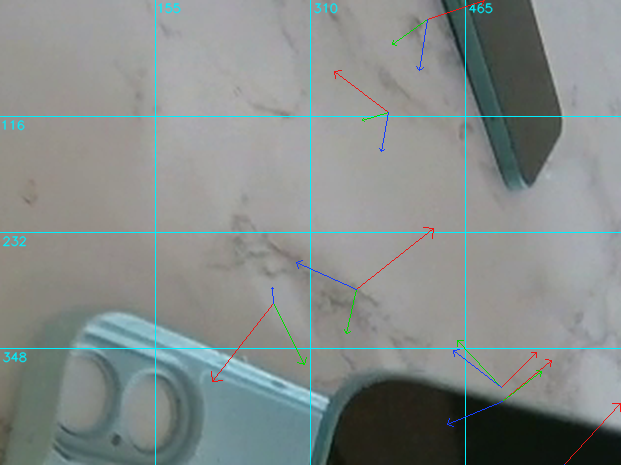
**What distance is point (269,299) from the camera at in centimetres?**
The estimated depth of point (269,299) from the camera is 18.8 centimetres.

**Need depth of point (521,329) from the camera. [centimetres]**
From where the picture was taken, point (521,329) is about 32.0 centimetres away.

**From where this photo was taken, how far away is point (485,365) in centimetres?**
Along the camera's viewing axis, point (485,365) is 28.6 centimetres out.

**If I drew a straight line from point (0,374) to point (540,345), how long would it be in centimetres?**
Taking depth into account, point (0,374) and point (540,345) are 25.9 centimetres apart.

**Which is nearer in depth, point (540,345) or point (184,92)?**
Point (540,345) and point (184,92) differ in depth, and the closer of them is point (184,92).

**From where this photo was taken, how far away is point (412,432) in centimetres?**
The z-distance from the camera to point (412,432) is 13.9 centimetres.

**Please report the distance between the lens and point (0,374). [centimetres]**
In this image, the depth of point (0,374) is roughly 12.4 centimetres.

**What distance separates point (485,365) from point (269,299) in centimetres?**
The real-world distance between point (485,365) and point (269,299) is approximately 12.6 centimetres.

